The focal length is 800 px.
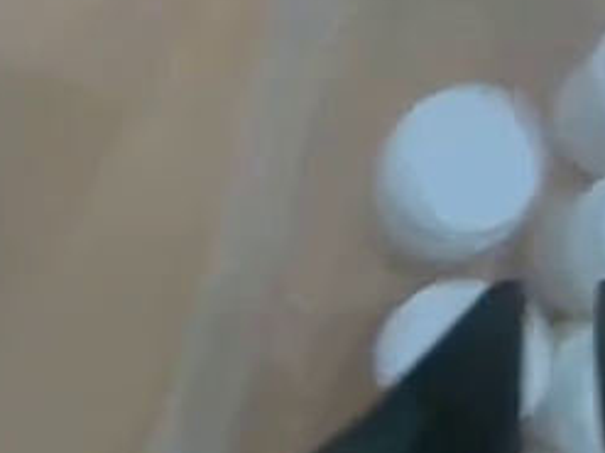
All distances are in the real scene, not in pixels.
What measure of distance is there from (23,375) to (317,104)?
11.7 centimetres

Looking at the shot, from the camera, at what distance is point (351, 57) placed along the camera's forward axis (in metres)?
0.261

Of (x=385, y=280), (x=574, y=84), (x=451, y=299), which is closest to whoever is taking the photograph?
(x=451, y=299)

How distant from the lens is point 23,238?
0.257 m

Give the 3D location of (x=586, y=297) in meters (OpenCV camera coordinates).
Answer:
(0.073, 0.019, 0.197)

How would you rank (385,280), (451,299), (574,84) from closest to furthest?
(451,299) → (574,84) → (385,280)

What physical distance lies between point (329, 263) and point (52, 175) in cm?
8.6

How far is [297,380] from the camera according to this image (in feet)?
0.810

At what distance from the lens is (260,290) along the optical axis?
0.252 metres

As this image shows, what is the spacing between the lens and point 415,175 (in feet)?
0.589

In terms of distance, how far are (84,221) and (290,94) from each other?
0.238ft

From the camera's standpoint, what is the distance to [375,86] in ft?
0.851

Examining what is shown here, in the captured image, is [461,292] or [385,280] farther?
[385,280]

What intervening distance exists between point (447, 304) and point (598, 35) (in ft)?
0.445

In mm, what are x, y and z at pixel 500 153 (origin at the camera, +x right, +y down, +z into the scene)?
(46, -17, 180)

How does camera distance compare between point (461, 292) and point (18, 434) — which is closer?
point (461, 292)

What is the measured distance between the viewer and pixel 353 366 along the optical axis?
0.247m

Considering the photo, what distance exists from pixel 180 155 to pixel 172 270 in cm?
3.5

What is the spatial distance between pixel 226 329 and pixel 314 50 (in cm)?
9.2

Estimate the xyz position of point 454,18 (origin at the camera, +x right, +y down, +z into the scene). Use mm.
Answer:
(51, -70, 261)

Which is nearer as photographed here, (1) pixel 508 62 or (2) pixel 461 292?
(2) pixel 461 292

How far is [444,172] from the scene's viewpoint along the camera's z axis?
0.179 metres

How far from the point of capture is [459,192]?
178 millimetres
